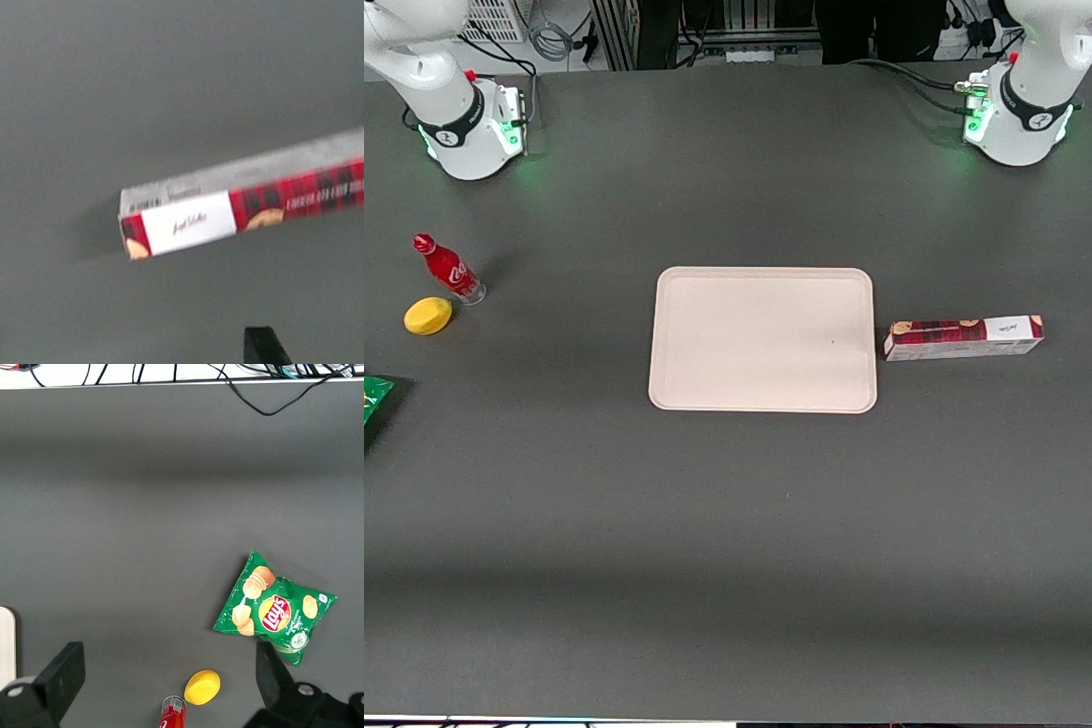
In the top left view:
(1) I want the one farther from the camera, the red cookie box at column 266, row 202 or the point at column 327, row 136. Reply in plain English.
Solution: Of the red cookie box at column 266, row 202 and the point at column 327, row 136, the more distant from the viewpoint is the point at column 327, row 136.
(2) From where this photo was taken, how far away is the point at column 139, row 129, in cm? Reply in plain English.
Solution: The point at column 139, row 129 appears at a camera distance of 55 centimeters.
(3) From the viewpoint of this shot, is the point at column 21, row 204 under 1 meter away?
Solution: Yep.
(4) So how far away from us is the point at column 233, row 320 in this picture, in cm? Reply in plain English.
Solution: The z-distance from the camera to the point at column 233, row 320 is 62 centimeters.
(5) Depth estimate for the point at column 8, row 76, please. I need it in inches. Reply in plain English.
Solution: Relative to the camera, the point at column 8, row 76 sits at a depth of 21 inches.
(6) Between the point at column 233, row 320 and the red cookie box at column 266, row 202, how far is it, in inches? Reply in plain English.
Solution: Taking depth into account, the red cookie box at column 266, row 202 and the point at column 233, row 320 are 7 inches apart.
